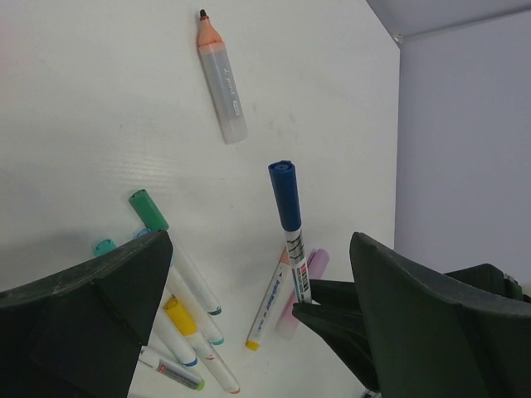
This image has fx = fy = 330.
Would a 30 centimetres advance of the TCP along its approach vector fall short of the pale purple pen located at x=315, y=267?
No.
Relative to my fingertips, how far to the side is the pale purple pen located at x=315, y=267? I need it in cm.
6.0 centimetres to the right.
